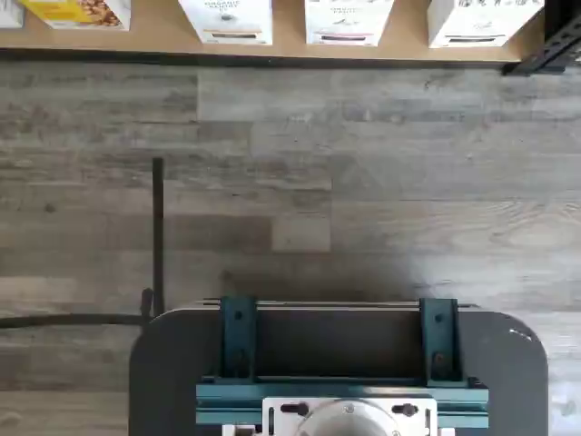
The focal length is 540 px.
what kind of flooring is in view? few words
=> greyish wood-look planks
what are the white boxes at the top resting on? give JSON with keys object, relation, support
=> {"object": "white boxes", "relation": "on", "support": "tan shelf"}
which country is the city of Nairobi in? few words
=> Kenya
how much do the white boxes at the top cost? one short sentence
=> I can't tell the price from this photo.
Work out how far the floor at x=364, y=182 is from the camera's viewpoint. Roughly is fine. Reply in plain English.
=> 99cm or so.
